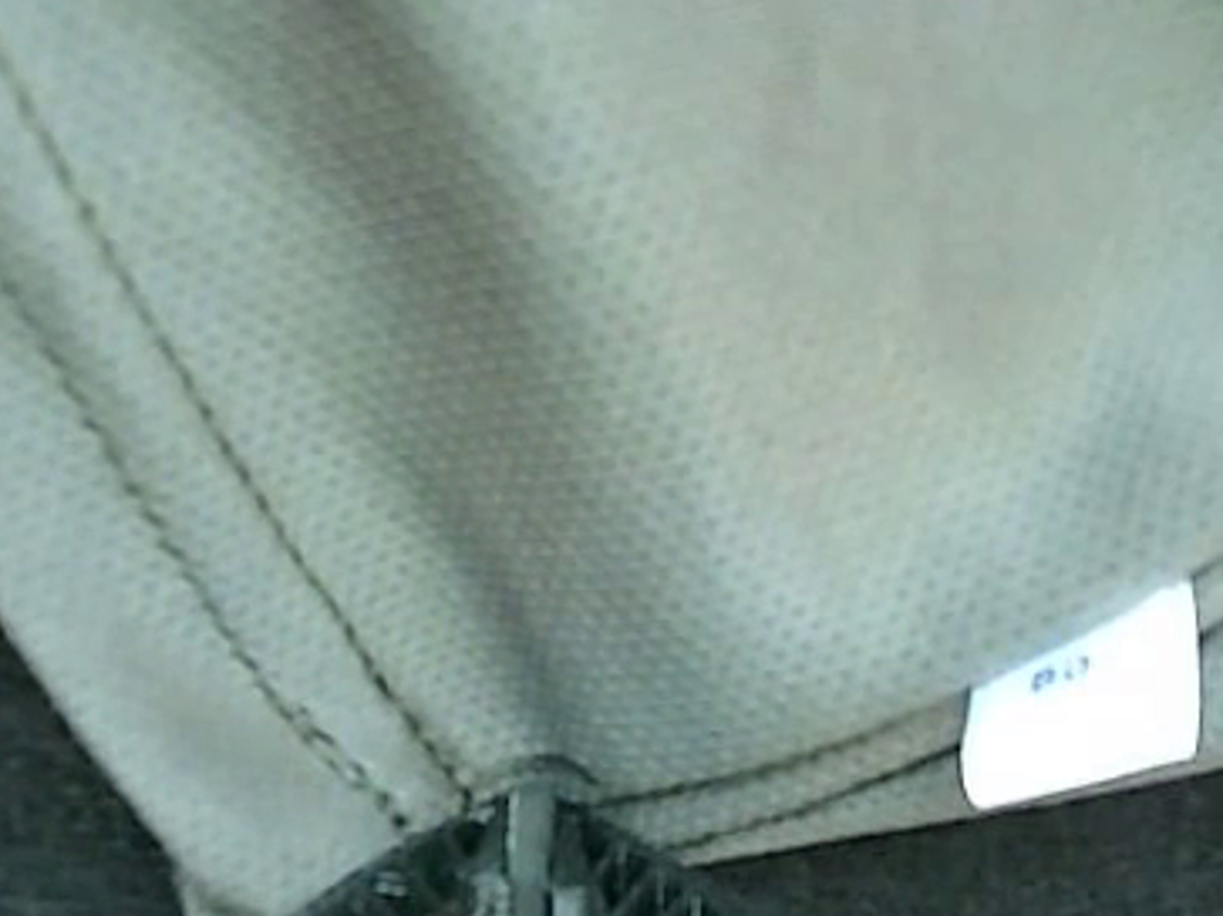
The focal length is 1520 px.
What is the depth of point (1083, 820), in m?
0.162
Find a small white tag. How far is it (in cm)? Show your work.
Position in the image: (1083, 729)
Edge pixels: (965, 728), (1196, 668)
Size in pixels = sqrt((1196 - 965)^2 + (728 - 668)^2) = 239 px
True size: about 2.5 cm
Depth = focal length * true size / size in pixels = 1520 * 2.5 / 239 = 15.9 cm
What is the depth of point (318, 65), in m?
0.136
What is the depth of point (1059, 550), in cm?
15.0
